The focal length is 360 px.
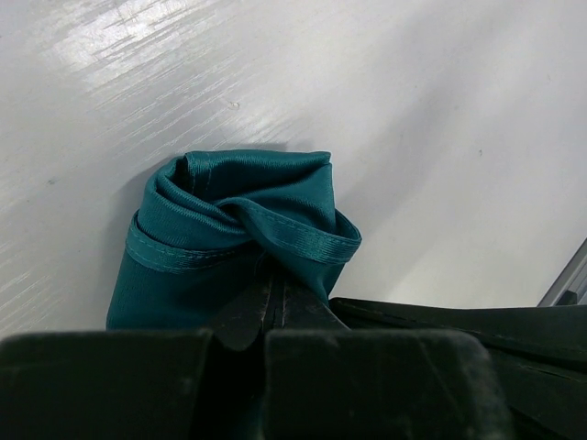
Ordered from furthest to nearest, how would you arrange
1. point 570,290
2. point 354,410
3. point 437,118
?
point 570,290 → point 437,118 → point 354,410

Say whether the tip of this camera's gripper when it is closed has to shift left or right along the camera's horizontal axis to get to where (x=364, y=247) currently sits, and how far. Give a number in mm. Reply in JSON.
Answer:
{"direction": "right", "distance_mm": 42}

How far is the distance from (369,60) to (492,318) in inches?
4.61

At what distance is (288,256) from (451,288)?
198 mm

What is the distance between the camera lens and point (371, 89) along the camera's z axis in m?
0.162

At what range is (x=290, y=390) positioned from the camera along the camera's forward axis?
31mm

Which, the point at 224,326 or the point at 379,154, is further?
the point at 379,154

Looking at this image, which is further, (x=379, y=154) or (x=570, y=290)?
(x=570, y=290)

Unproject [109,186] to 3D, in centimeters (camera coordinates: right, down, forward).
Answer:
(-5.8, -1.2, 11.0)

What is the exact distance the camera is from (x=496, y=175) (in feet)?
0.834

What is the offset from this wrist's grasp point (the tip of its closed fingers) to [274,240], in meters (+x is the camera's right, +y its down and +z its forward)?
(0.000, -0.012, -0.046)

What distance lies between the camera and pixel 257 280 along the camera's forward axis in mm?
112

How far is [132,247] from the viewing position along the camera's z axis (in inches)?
4.06

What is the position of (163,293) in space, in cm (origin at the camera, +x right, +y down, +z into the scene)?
(-4.0, 2.1, 10.9)

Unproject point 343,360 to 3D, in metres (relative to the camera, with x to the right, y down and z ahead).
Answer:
(0.004, 0.012, 0.032)

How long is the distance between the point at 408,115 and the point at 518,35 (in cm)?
11.0

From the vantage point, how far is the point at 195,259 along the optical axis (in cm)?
10.5

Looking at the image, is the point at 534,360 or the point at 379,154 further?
the point at 379,154

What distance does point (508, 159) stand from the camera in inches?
10.13

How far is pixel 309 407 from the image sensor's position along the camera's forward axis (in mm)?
30

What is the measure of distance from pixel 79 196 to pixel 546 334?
132mm

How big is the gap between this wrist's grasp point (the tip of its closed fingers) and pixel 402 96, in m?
0.101

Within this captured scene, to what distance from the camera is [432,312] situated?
0.104 metres

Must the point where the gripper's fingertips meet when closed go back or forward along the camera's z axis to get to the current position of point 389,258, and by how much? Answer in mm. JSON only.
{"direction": "forward", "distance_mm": 57}

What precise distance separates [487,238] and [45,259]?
0.278 metres

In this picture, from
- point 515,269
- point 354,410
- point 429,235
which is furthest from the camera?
point 515,269
